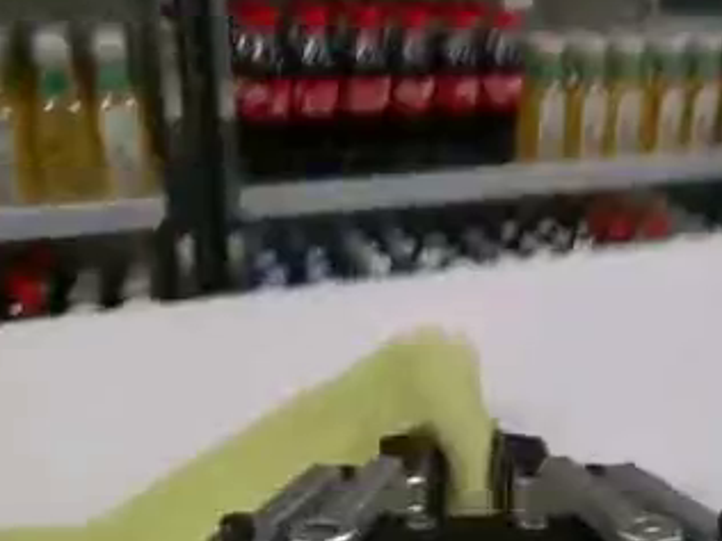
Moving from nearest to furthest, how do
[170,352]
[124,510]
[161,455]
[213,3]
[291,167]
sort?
[124,510] < [161,455] < [170,352] < [213,3] < [291,167]

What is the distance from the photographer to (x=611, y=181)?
1168 millimetres

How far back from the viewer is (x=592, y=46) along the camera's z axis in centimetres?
112.5

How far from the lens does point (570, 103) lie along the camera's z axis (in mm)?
1143

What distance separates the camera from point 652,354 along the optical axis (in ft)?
1.516

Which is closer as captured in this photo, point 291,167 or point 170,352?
point 170,352

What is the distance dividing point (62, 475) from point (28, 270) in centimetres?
78.0

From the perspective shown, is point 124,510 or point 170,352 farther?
point 170,352

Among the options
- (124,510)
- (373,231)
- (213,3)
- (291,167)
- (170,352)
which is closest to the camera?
(124,510)

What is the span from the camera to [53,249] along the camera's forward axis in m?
1.131

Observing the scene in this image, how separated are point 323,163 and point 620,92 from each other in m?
0.484

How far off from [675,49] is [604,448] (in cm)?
98.3

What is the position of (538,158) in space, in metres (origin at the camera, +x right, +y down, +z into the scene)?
(0.277, -0.174, 1.154)

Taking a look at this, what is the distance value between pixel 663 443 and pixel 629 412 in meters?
0.033

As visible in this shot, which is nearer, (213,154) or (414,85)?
(213,154)

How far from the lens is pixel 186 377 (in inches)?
17.31

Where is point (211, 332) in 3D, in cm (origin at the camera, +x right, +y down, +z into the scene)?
(-9.4, 3.9, 49.2)

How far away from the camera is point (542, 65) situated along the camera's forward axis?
111.5 cm

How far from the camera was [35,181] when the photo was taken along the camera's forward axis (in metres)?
0.973

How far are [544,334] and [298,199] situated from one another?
59.8cm

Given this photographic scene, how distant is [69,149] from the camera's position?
0.971m

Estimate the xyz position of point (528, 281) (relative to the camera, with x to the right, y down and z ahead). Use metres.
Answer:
(0.130, 0.009, 0.571)

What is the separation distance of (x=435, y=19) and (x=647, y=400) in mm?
787
